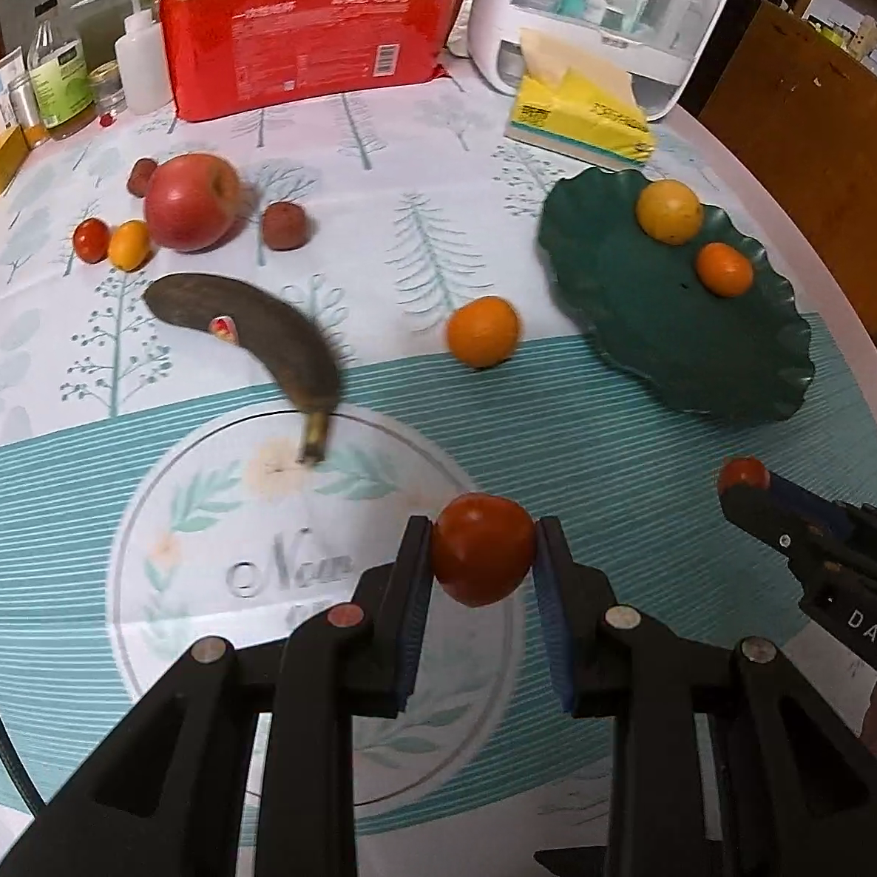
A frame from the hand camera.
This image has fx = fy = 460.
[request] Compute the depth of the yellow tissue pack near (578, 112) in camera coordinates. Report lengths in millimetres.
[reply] 334 millimetres.
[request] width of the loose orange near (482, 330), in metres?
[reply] 0.040 metres.
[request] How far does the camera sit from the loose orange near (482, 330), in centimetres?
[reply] 22.3 centimetres.
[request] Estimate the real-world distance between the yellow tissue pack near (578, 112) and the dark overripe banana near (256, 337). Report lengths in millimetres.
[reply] 334 millimetres.
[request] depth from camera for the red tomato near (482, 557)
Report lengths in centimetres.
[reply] 10.7 centimetres.
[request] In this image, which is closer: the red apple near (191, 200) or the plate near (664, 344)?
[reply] The red apple.
